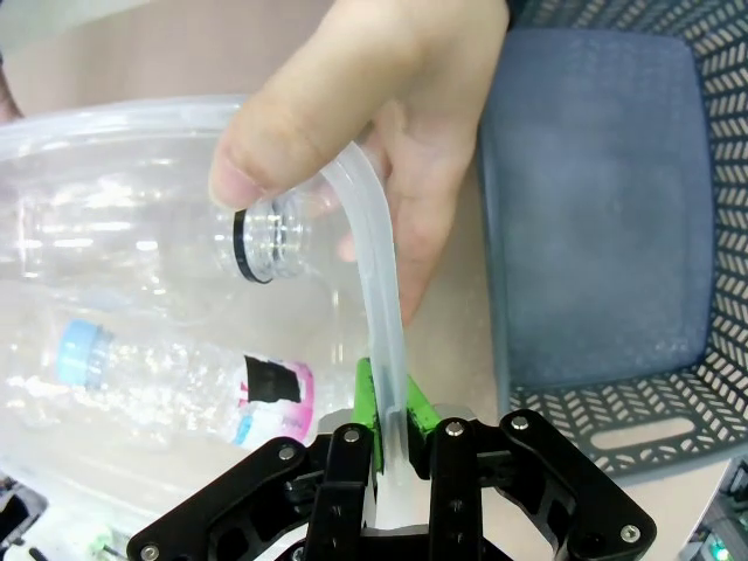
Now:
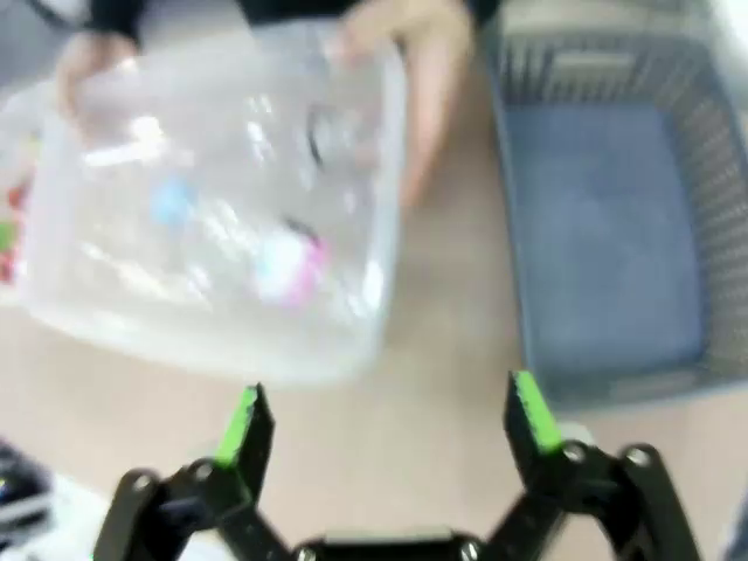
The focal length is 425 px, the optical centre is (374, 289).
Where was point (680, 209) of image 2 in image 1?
[702, 187]
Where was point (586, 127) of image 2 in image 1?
[590, 65]
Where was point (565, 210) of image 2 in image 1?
[555, 184]
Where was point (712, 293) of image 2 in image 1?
[723, 294]
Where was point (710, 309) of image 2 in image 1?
[717, 311]
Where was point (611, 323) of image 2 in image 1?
[602, 328]
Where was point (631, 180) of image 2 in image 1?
[646, 144]
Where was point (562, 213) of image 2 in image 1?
[552, 187]
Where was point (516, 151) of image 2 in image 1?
[492, 96]
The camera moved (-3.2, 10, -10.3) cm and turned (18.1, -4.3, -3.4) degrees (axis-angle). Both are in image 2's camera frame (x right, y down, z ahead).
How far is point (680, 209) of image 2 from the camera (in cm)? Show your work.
In image 1: (702, 187)
Lens distortion: too large to triangulate
Depth ≈ 35.8 cm
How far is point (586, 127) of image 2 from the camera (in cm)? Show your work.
In image 1: (590, 65)
Lens distortion: too large to triangulate
Depth ≈ 38.9 cm
